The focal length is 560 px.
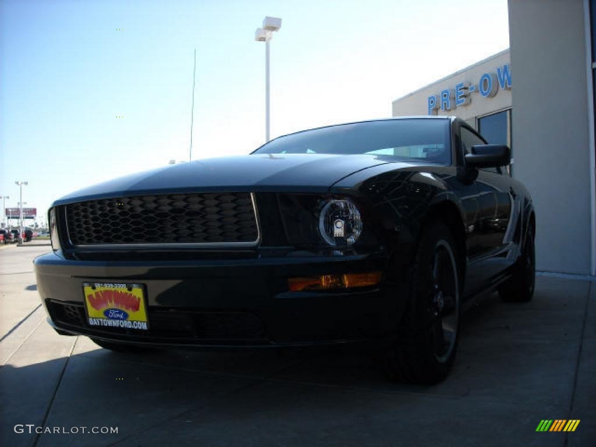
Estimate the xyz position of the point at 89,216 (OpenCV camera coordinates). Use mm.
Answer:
(-929, -30, 2504)

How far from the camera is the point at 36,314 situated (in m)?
4.72

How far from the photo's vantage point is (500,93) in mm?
11289

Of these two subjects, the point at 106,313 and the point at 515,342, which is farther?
the point at 515,342

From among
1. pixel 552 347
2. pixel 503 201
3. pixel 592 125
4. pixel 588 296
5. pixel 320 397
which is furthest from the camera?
pixel 592 125

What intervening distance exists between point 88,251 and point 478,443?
1707 mm

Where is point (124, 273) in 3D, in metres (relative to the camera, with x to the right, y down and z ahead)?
(-0.68, 0.20, 2.19)

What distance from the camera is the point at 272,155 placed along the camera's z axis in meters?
2.79

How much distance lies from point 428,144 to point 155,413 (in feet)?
6.74

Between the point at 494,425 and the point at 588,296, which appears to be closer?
the point at 494,425

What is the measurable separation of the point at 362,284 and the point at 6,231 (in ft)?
151

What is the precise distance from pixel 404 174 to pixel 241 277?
82cm

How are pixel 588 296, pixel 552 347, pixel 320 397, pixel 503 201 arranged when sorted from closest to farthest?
pixel 320 397
pixel 552 347
pixel 503 201
pixel 588 296

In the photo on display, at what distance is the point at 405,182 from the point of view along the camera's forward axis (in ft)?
7.48

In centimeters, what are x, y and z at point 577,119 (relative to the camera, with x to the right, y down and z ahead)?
(314, -117, 632)

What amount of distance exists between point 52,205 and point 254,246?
4.08 ft

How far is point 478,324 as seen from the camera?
3.84m

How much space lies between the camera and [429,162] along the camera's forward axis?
2859 millimetres

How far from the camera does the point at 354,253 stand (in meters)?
2.00

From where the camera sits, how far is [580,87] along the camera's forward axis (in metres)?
6.26

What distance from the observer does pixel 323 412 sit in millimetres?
2191

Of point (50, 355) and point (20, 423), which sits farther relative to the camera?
point (50, 355)

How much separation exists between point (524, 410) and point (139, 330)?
1.52 m
